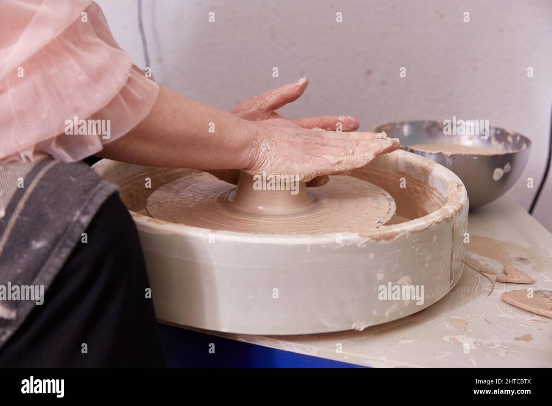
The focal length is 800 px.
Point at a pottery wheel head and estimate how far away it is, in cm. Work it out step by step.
Position in the image: (271, 204)
Edges: (148, 201), (395, 208)
Span in the image = sqrt((395 - 148)^2 + (208 - 201)^2) = 247 px
Actual span: about 31.1 cm
Depth = focal length * actual span / span in the image = 800 * 31.1 / 247 = 100.7 cm
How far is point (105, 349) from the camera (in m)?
0.754
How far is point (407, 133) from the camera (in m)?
1.390
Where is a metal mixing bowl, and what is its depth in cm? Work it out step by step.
Position in the image: (469, 165)
Edges: (379, 125), (520, 174)
Span in the image = sqrt((520 - 379)^2 + (174 - 125)^2) = 149 px
Actual span: about 22.4 cm
Depth = focal length * actual span / span in the image = 800 * 22.4 / 149 = 120.3 cm
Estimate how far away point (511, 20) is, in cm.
145.7
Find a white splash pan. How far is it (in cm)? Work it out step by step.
Position in the image: (303, 260)
Edges: (148, 269), (463, 247)
Span in the image = sqrt((463 - 148)^2 + (269 - 247)^2) = 316 px
Actual span: about 32.9 cm
Depth = focal length * actual span / span in the image = 800 * 32.9 / 316 = 83.3 cm
